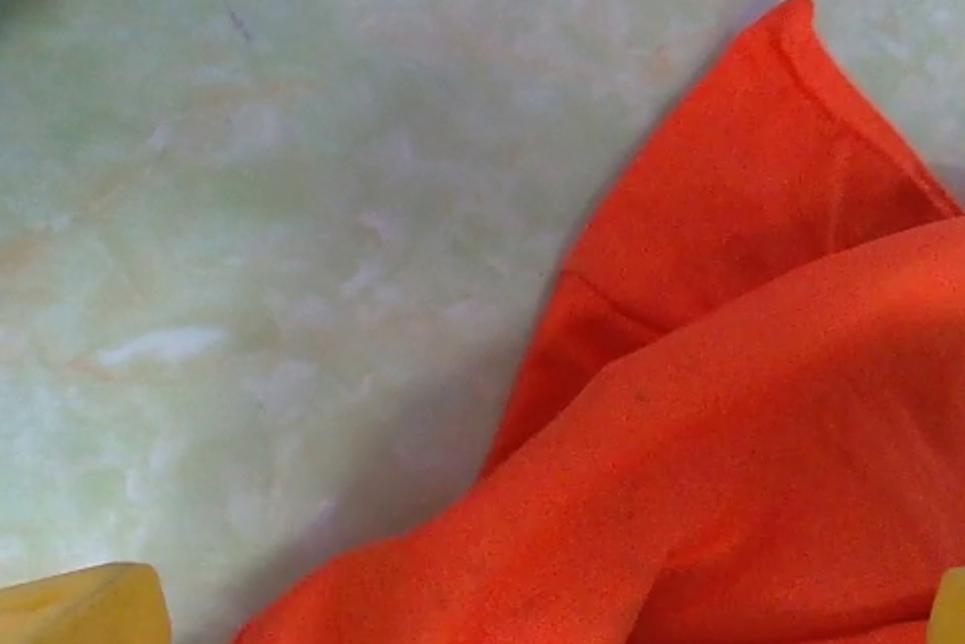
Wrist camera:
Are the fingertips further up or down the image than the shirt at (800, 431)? The fingertips are further down in the image.
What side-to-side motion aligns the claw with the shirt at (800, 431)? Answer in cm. With respect to the gripper tips, the lateral displacement of the shirt at (800, 431) is 8 cm right.
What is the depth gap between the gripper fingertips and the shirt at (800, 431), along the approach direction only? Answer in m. The forward distance from the fingertips along the tool axis to the shirt at (800, 431) is 0.13 m.
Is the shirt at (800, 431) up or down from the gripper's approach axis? To aim directly at the shirt at (800, 431), the end effector must shift, in its own frame, down.
